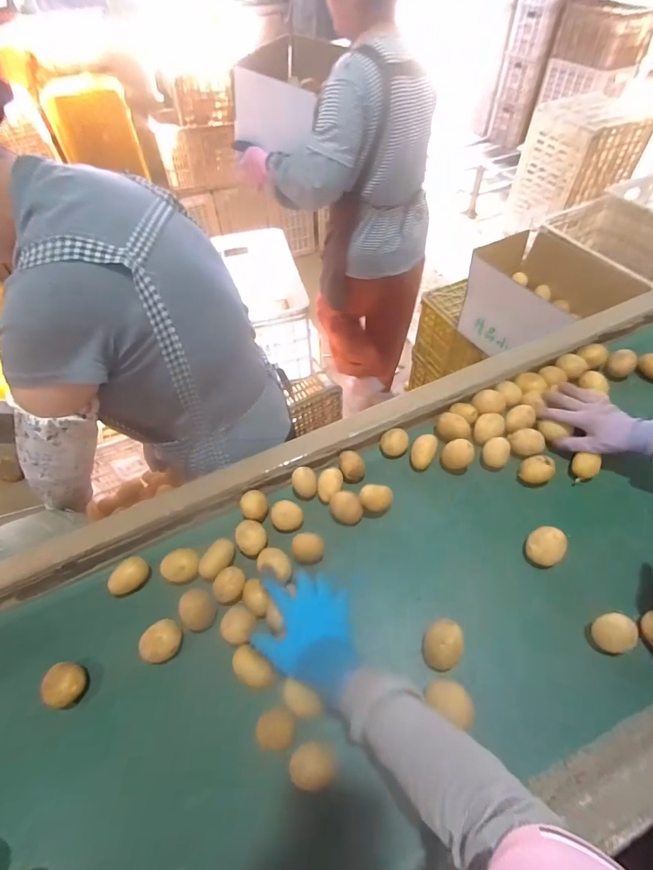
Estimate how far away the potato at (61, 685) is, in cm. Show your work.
Edges: (39, 684), (88, 684)
Actual size ≈ 6.4 cm
Size in the image = 88 − 39 = 49 px
Focal length ≈ 410 px
Distance = focal length × actual size / size in the image = 410 × 6.4 / 49 = 53.6 cm
